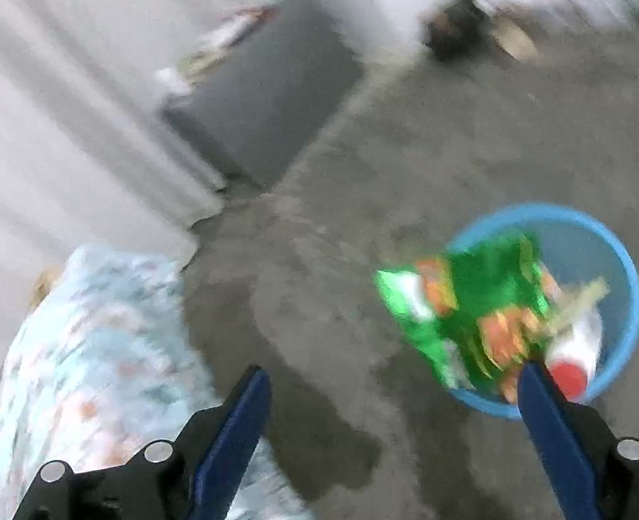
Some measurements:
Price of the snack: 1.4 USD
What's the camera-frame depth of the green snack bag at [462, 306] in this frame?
44.4 cm.
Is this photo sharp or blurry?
Blurry
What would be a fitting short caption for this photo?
Gripper above a filled blue basket
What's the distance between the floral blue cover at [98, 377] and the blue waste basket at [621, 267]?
53.6 cm.
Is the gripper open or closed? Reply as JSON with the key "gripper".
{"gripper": "open"}
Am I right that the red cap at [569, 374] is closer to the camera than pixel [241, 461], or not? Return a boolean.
False
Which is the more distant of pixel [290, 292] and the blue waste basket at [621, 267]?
Pixel [290, 292].
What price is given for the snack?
1.4 USD
